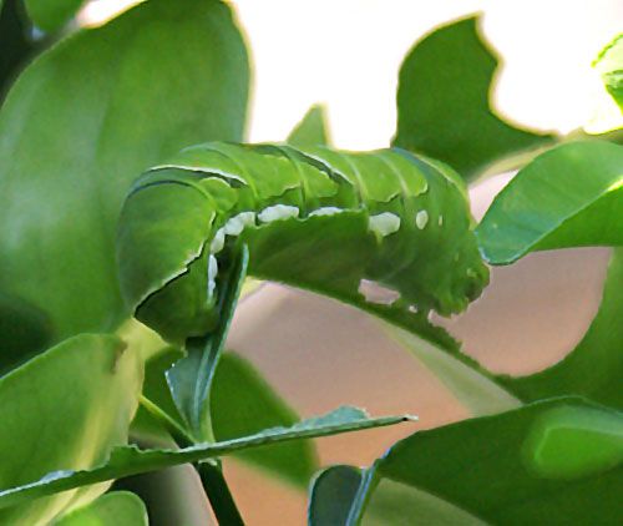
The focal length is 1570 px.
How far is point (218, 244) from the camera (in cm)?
15.9
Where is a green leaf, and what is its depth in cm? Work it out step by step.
Pixel: (204, 359)
Edge pixels: (190, 429), (244, 247)
Apparent span = sqrt((244 - 190)^2 + (429 - 247)^2) = 190 px
Actual span ≈ 1.7 cm
Distance from the camera = focal length * actual span / apparent span = 1570 * 1.7 / 190 = 14.0 cm
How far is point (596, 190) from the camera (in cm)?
14.7
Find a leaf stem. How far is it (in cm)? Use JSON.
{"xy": [167, 423], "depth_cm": 15.3}
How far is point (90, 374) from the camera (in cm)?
15.4
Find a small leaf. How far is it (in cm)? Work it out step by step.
Pixel: (234, 414)
Edge pixels: (146, 370), (315, 455)
Apparent span = sqrt((315 - 146)^2 + (455 - 370)^2) = 189 px
Actual span ≈ 2.4 cm
Distance from the camera = focal length * actual span / apparent span = 1570 * 2.4 / 189 = 19.9 cm
